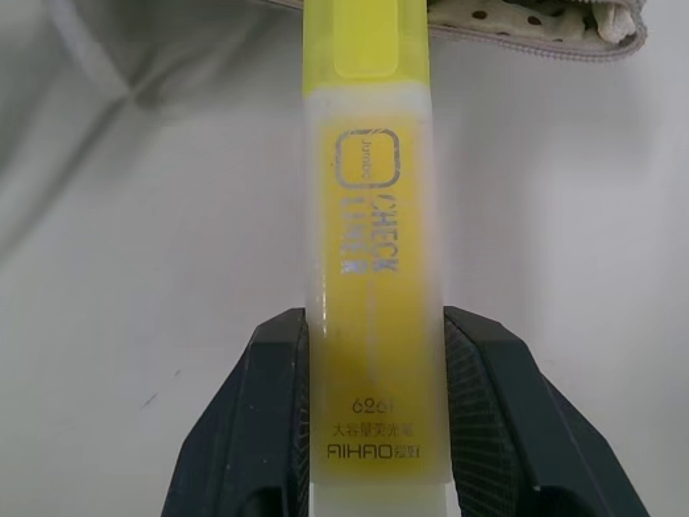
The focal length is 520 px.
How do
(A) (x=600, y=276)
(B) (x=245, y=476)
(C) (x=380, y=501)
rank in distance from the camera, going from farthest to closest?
(A) (x=600, y=276)
(C) (x=380, y=501)
(B) (x=245, y=476)

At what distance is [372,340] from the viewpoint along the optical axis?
8.6cm

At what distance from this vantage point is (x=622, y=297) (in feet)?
0.553

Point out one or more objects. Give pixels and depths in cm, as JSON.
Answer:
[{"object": "yellow highlighter", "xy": [368, 222], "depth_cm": 8.9}]

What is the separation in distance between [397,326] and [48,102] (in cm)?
17.5

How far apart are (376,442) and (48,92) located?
185 millimetres

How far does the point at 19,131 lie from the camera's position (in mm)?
188

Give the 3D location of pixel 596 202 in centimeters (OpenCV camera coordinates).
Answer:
(8.5, -1.9, 17.9)

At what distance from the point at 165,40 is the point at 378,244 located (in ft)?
0.521

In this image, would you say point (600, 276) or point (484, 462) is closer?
point (484, 462)

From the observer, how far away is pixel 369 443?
3.33 inches

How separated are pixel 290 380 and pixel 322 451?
22mm

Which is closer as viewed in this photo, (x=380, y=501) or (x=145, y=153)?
(x=380, y=501)

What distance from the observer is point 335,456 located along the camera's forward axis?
0.085m

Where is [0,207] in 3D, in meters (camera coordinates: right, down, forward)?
(-0.123, -0.018, 0.179)

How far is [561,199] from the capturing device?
179 millimetres

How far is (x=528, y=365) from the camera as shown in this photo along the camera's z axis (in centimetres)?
7.2

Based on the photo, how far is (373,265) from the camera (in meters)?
0.088
